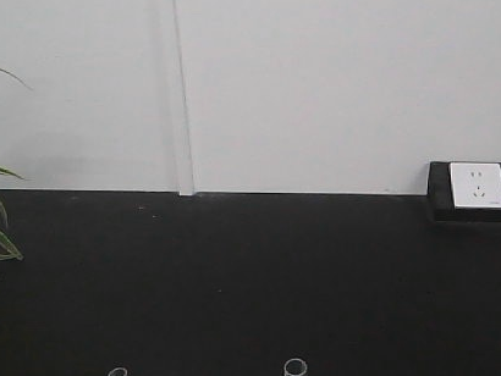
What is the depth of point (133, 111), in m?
1.033
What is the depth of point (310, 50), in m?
0.981
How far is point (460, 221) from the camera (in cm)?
99.0
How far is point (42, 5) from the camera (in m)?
0.968
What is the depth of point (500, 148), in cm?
103.9
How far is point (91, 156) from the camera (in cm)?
108.0
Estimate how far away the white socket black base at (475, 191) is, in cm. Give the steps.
Actual size ≈ 10.5 cm
Endpoints: (475, 161), (475, 221)
Apparent size = 221 − 161 = 60 px
Focal length ≈ 600 px
Depth = focal length × actual size / apparent size = 600 × 10.5 / 60 = 105.0 cm
